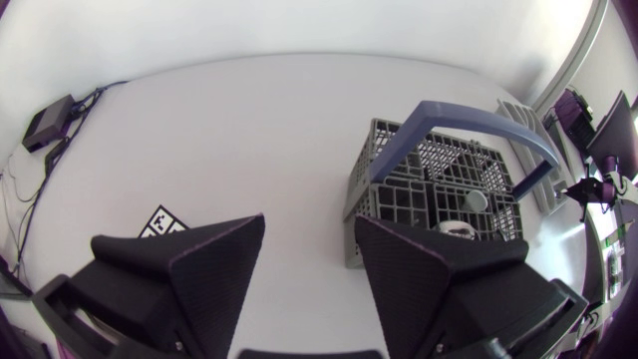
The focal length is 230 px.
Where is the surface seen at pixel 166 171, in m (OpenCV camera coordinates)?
(-0.226, 0.013, 0.307)

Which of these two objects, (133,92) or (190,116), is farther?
(133,92)

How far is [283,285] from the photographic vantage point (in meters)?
0.24

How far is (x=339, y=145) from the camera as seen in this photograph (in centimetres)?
36.8

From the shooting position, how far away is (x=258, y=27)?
0.44 meters

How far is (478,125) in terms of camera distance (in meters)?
0.13

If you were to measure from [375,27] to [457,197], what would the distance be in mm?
486

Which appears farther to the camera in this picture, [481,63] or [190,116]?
[481,63]

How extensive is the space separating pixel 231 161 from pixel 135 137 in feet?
0.71

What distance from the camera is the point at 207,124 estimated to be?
14.38 inches

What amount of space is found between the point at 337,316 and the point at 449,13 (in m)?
0.76

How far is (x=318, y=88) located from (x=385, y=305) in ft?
1.40

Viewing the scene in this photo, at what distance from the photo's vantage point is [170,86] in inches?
16.34

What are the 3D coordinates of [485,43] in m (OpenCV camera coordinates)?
(0.644, -0.436, 0.550)

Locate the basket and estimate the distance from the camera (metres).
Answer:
(439, 189), 0.203 metres

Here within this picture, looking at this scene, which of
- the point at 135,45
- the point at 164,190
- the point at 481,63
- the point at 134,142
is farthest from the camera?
the point at 481,63

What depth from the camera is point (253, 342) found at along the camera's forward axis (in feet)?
0.66

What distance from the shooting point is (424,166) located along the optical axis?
223 millimetres
